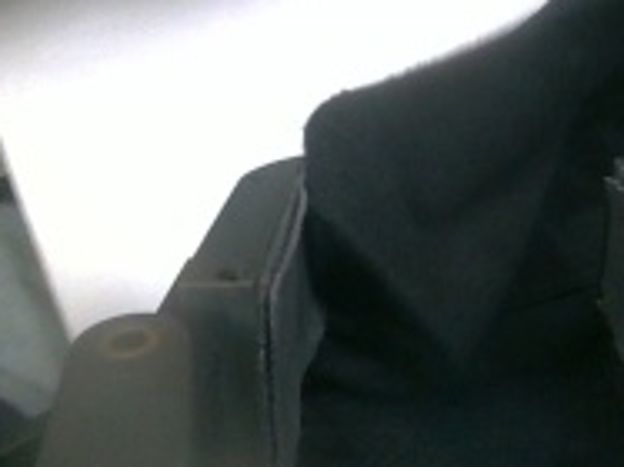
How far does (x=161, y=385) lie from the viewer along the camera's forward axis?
0.212 ft

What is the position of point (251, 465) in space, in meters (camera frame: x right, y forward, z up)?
(-0.006, 0.076, -0.023)

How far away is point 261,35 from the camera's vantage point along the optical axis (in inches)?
6.46

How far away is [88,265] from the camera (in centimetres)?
14.2

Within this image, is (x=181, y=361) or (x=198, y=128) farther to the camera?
(x=198, y=128)

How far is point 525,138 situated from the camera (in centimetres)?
13.0

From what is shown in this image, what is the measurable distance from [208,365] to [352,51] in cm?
10.1

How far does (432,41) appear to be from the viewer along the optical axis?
0.514ft

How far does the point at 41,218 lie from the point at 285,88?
0.06 meters

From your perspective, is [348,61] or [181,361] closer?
[181,361]

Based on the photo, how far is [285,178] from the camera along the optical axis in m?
0.10

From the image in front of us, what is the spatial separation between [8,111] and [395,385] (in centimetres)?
10.3

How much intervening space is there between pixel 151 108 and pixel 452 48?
6.7 centimetres

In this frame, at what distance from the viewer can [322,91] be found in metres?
0.16

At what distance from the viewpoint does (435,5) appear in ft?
0.53

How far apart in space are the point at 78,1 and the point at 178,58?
0.03 metres

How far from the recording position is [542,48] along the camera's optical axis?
0.418 ft

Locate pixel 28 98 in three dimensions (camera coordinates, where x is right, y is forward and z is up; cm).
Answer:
(-6.1, 16.3, 3.0)

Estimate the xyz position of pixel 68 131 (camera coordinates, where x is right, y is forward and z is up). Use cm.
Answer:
(-5.1, 15.9, 2.2)

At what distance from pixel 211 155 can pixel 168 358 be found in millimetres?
90
